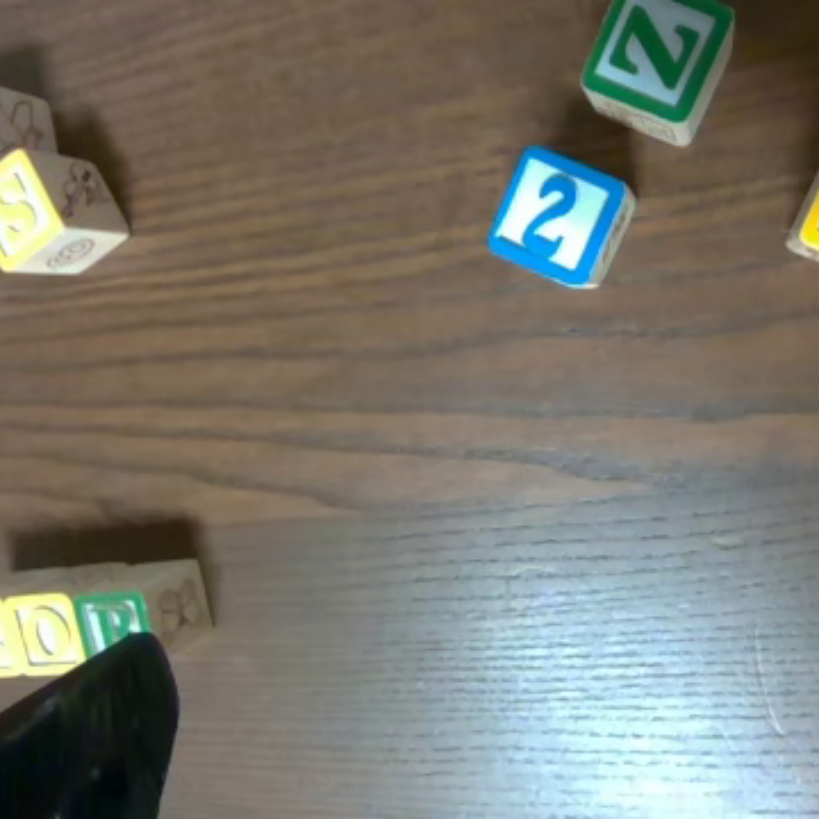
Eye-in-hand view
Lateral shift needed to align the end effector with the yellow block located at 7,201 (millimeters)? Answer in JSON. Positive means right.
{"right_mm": -165}
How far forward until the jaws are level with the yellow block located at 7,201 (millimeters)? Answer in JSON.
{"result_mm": 168}
